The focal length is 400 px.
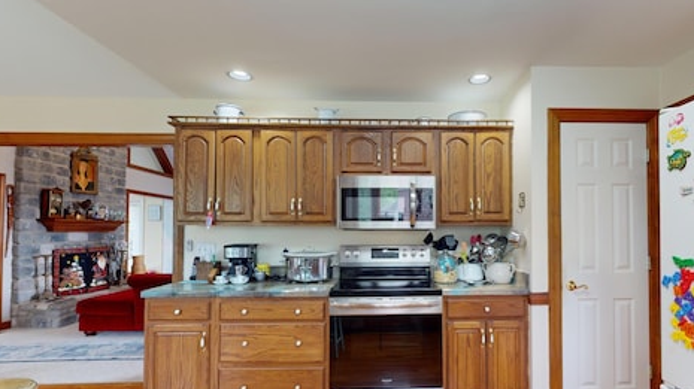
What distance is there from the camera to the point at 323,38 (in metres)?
2.41

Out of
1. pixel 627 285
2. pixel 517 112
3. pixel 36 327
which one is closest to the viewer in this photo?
pixel 627 285

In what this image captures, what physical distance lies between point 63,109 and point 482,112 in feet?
11.1

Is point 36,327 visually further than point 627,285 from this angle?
Yes

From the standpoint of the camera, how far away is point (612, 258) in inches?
97.7

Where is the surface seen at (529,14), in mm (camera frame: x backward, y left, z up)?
(-2022, -955, 935)

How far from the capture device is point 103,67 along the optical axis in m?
3.19

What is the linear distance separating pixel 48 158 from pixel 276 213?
4.99m

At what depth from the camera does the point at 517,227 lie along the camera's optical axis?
112 inches

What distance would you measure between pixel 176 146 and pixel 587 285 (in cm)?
318

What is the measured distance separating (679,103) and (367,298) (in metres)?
2.39

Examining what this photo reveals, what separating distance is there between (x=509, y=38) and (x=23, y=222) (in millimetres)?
6588

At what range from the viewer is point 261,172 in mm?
3190

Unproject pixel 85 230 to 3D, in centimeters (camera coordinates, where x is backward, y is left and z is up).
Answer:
(-674, 398, -59)

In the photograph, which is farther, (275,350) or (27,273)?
(27,273)

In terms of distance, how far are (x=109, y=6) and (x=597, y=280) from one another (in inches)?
128

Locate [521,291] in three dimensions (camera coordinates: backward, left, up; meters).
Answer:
(-2.54, -1.20, -0.66)

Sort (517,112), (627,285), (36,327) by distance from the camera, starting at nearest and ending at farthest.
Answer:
(627,285)
(517,112)
(36,327)

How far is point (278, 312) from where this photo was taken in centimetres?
269

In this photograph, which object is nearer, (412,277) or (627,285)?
(627,285)

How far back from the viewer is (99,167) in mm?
7215

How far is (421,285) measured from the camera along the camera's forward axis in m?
2.89

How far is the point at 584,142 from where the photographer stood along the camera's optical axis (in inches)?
102
